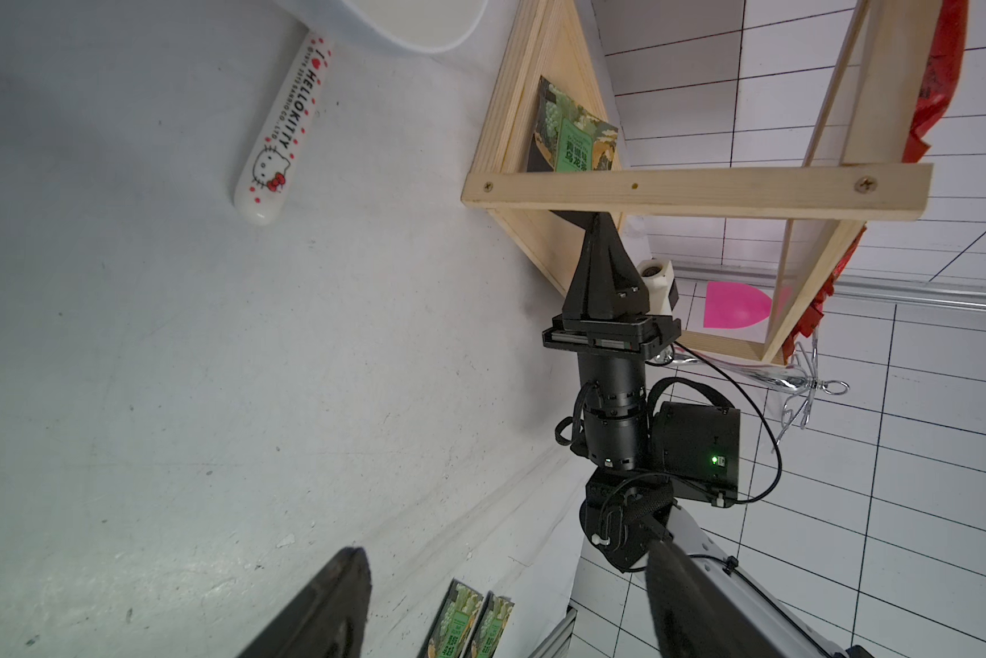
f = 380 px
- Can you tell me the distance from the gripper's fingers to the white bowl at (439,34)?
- Roughly 176 millimeters
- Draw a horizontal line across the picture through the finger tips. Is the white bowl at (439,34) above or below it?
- Above
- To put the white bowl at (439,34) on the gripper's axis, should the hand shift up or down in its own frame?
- Up
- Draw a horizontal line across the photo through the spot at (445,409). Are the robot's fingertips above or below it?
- Below
